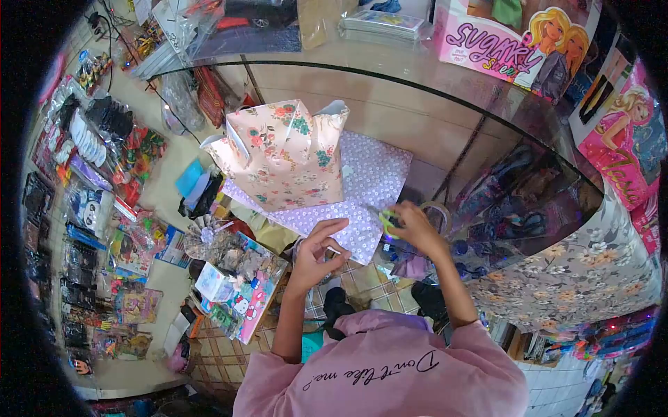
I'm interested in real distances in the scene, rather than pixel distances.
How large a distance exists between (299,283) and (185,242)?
28.52 inches

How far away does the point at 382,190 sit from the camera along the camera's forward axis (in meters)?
0.543

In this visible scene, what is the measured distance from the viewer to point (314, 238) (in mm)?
340

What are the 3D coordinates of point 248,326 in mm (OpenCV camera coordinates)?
(-493, 598, 855)

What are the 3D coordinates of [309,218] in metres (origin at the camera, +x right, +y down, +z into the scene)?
(-0.097, 0.030, 0.534)

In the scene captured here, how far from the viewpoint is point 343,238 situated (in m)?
0.510

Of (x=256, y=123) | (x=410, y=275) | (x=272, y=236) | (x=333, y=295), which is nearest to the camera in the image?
(x=256, y=123)

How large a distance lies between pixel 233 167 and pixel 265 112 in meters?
0.123

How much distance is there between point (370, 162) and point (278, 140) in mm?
299

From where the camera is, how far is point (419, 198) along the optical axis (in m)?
0.753

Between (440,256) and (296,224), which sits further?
(296,224)

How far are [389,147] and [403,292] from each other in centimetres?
113.6

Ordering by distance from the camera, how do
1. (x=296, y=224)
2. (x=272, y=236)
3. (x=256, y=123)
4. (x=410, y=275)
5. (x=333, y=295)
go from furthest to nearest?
(x=333, y=295)
(x=272, y=236)
(x=410, y=275)
(x=296, y=224)
(x=256, y=123)

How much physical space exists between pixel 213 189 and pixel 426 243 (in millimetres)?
1173

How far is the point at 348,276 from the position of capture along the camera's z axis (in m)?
1.422

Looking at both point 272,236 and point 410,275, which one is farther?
point 272,236

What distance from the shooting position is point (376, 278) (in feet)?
4.720

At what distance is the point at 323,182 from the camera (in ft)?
1.398

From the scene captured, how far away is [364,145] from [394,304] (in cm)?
117.4

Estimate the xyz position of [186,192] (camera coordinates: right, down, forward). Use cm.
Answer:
(-99.5, -8.7, 104.2)

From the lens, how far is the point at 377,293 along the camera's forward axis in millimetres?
1375

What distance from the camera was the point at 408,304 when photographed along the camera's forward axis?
134.7 cm
